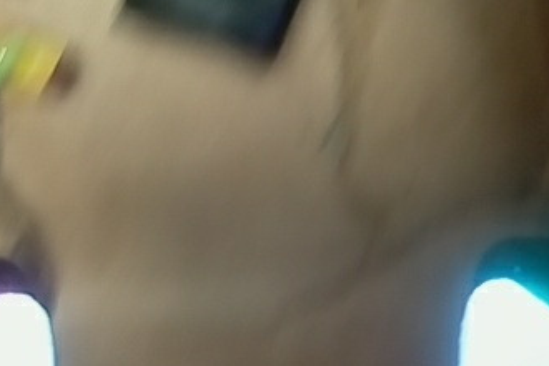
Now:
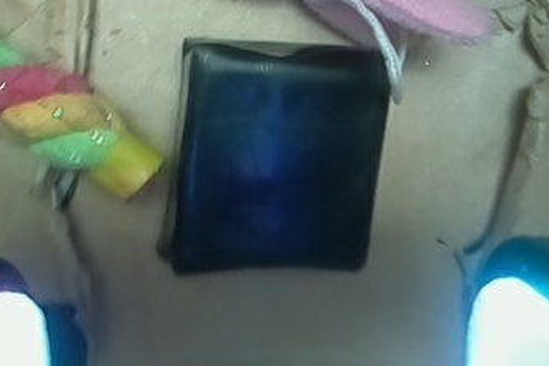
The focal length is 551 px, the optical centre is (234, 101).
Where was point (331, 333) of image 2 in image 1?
[222, 213]
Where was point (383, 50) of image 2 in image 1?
moved
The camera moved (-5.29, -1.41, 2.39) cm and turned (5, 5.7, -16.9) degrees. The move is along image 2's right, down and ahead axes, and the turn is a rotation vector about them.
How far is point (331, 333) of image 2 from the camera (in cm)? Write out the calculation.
Same point in image 1: (222, 213)
Lens distortion: small
Without the rotation = (222, 213) rotated by (-5, -5.7, 16.9) degrees = (126, 248)
Parallax in x = 126 - 331 = -205 px
Pixels from centre = 126 - 234 = -108 px
Depth = (focal length * move right - pixels from centre * move ahead) / parallax = (551 * (-5.29) - (-108) * 2.39) / (-205) = (-2914.79 - (-258.12)) / (-205) = -2656.67 / (-205) = 13.0 cm
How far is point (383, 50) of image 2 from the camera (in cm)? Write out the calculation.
Same point in image 1: it moved, so can't triangulate
Depth ≈ 10.9 cm
